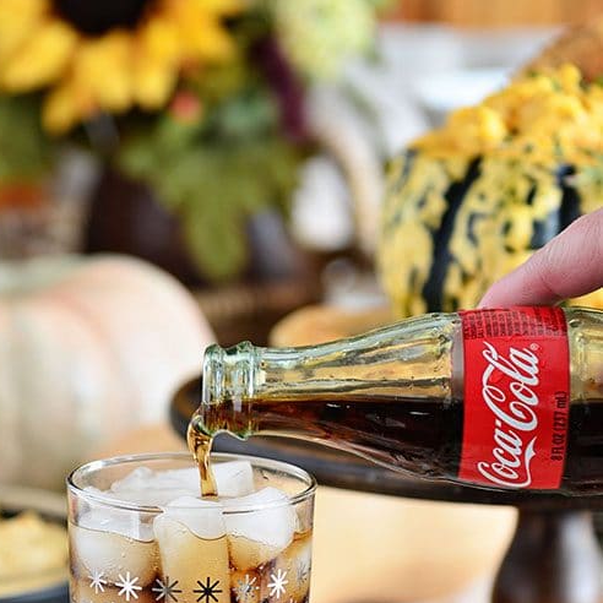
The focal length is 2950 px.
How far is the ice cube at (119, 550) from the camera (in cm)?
88.4
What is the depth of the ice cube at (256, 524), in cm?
88.0
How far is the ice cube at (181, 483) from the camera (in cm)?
90.9
